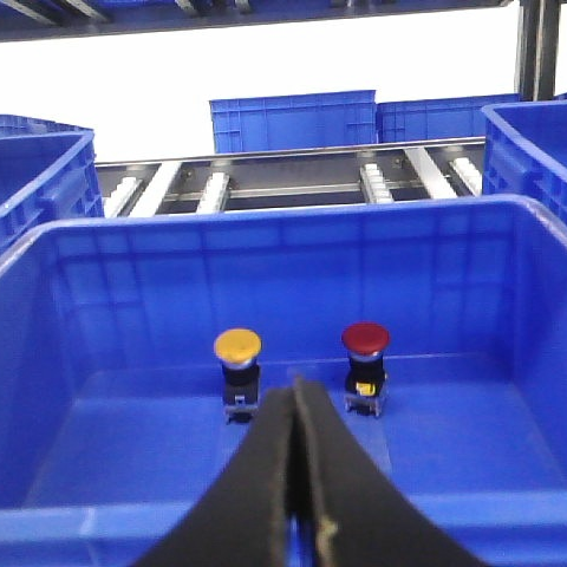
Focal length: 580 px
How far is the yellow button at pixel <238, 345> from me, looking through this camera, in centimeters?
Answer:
47.6 cm
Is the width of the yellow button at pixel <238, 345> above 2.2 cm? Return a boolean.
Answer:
true
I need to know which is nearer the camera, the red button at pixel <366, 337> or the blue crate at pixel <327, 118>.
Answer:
the red button
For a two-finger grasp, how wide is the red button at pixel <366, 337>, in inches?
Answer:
1.5 in
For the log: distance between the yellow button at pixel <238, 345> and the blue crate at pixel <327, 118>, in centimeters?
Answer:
115.2 cm
